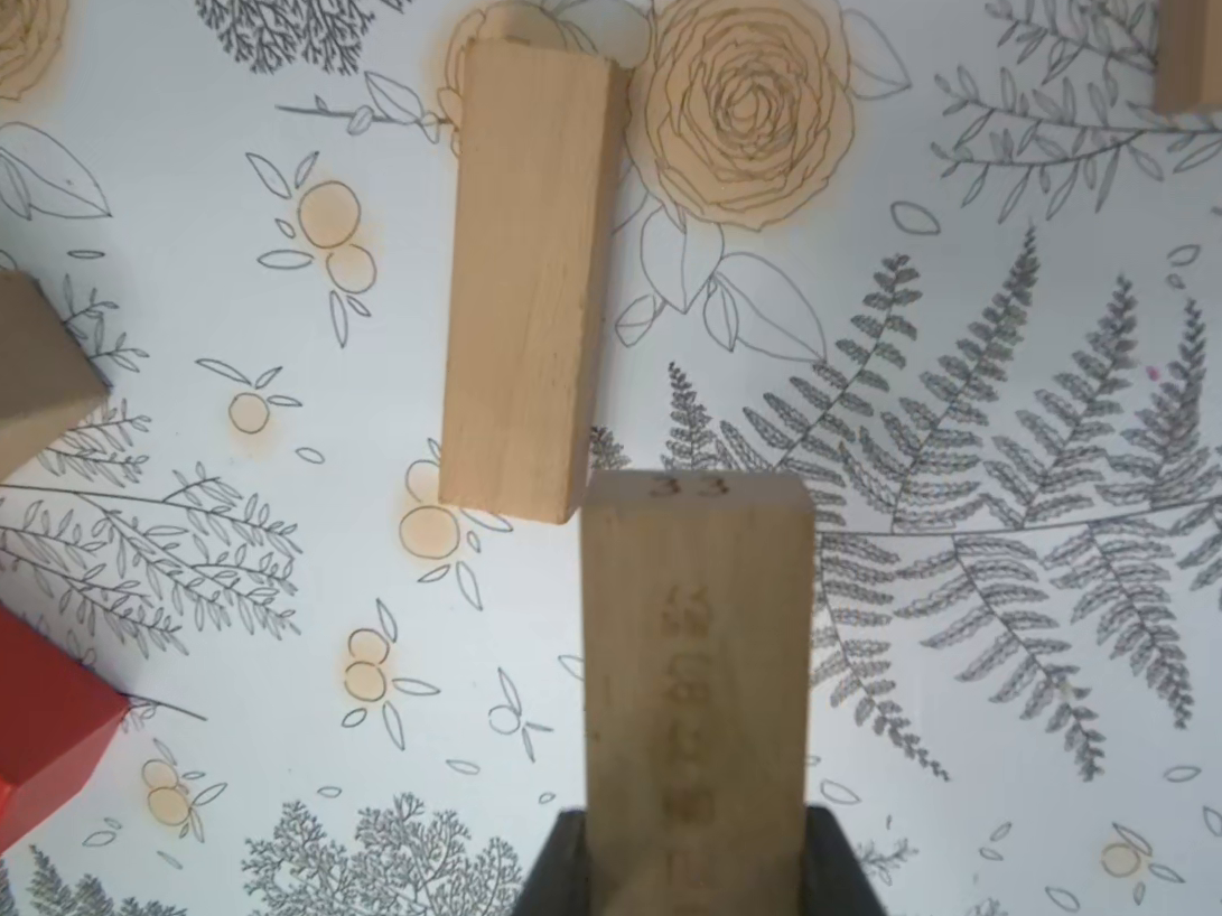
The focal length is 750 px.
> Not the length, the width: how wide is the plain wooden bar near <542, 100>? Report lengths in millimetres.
27 millimetres
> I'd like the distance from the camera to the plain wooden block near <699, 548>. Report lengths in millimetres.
78 millimetres
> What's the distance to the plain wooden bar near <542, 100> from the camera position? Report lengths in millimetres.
124 millimetres
